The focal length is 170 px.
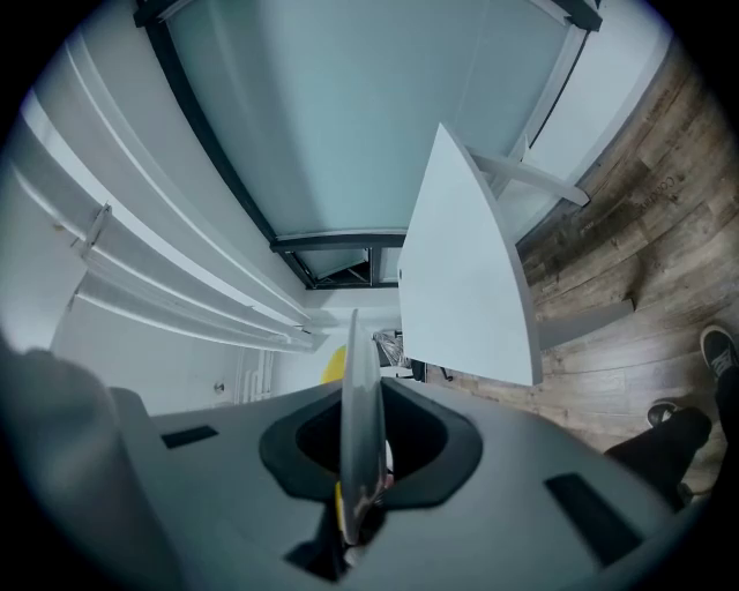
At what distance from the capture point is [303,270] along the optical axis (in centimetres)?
167.0

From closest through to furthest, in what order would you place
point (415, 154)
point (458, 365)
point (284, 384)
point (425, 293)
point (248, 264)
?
point (458, 365)
point (425, 293)
point (415, 154)
point (248, 264)
point (284, 384)

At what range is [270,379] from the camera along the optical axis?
243.8 cm

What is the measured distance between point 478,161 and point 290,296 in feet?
5.668

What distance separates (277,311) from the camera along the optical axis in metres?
1.730

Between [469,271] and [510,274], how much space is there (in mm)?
114

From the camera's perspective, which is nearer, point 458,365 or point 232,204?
point 458,365

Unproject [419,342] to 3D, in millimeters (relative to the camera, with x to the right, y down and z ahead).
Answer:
(189, 200, 674)

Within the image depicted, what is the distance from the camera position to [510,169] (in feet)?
1.117

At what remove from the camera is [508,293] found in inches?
8.38

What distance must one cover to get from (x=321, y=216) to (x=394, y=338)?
172.0cm

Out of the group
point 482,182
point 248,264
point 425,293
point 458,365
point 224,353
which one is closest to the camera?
point 482,182

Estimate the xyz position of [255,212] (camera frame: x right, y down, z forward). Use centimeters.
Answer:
(-76.5, -52.1, 96.4)

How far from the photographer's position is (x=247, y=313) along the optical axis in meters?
1.200

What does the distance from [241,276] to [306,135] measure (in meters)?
1.072

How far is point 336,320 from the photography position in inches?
106.10

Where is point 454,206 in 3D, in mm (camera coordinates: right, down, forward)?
(180, -190, 342)

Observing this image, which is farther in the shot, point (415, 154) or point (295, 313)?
point (295, 313)

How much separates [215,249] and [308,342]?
6.533 ft

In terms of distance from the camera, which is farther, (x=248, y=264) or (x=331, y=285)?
(x=331, y=285)

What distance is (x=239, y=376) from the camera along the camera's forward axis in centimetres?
215.8

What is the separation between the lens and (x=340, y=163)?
2.564 feet

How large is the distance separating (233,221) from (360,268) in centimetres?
151.1
